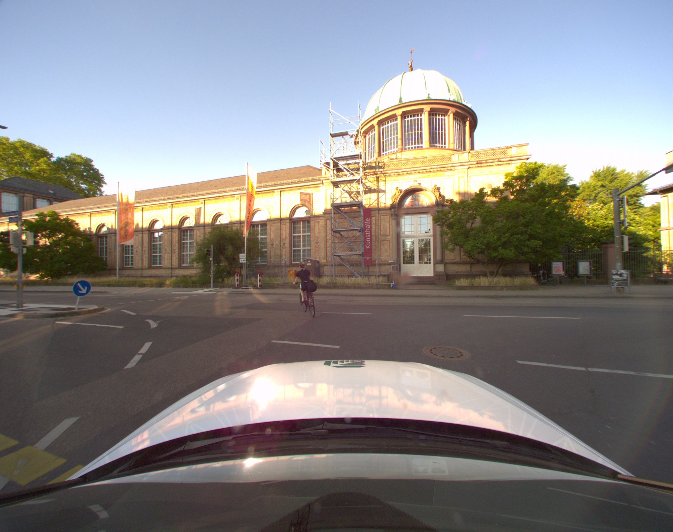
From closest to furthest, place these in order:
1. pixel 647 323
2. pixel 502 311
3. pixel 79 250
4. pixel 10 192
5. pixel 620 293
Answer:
pixel 647 323, pixel 502 311, pixel 620 293, pixel 79 250, pixel 10 192

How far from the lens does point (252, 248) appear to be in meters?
22.4

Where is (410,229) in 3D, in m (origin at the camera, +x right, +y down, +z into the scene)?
(5.96, -2.99, 21.59)

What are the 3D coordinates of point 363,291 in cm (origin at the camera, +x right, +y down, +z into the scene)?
(144, 173, 1643)

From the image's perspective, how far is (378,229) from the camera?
71.9 ft

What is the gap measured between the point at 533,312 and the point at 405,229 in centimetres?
1417

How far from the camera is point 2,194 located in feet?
145

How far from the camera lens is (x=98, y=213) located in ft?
112

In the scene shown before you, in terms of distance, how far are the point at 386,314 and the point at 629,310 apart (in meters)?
8.27

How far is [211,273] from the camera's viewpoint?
71.1ft

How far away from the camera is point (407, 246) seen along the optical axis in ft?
71.3

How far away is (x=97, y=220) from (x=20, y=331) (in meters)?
37.8

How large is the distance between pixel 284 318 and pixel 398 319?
3.41 m

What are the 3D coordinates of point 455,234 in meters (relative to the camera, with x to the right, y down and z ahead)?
(7.38, -1.92, 16.24)

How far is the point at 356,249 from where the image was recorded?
22301 mm

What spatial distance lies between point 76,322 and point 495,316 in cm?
1240

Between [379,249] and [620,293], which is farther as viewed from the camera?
[379,249]

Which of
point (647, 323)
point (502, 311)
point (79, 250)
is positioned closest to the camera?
point (647, 323)

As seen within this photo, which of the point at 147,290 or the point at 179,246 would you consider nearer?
the point at 147,290

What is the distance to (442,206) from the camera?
20.6 meters

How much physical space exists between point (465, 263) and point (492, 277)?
12.3ft

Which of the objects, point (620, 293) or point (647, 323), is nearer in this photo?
point (647, 323)

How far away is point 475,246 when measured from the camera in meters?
16.2
